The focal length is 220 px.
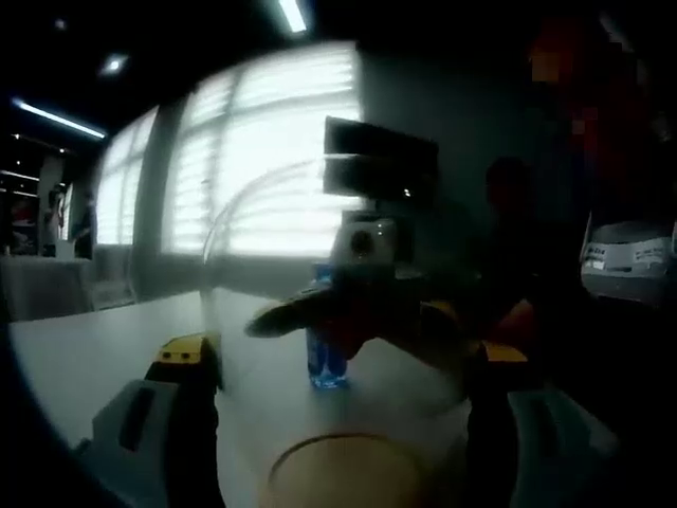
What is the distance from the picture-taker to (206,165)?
1.481m

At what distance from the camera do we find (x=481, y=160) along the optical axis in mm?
1110

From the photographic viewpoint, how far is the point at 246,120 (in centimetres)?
144.4

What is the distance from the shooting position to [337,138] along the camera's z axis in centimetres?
87.9

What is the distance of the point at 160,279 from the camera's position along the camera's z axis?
1.529 m

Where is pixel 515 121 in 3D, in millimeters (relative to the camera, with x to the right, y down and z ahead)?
(1194, -885, 1028)

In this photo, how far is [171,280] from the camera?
1513 millimetres

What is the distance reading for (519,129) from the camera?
102.2 centimetres

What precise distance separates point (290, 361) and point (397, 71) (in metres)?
1.816

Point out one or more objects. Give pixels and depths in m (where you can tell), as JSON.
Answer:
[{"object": "clear glass dome cover", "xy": [316, 266]}, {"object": "white table", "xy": [95, 349]}, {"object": "dark monitor", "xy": [381, 158], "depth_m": 0.961}, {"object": "small blue Mizone bottle", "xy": [327, 357], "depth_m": 0.323}]

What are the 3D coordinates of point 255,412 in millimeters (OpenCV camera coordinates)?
(-132, 242, 244)

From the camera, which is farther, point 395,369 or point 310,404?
point 395,369

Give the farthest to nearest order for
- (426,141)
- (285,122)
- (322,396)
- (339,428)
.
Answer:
(285,122) > (426,141) > (322,396) > (339,428)

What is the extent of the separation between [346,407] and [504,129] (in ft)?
5.484

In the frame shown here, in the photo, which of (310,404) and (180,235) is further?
(180,235)

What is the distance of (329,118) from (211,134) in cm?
131.7

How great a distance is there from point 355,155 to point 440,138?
65.0cm

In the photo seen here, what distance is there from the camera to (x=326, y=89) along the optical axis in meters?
1.360
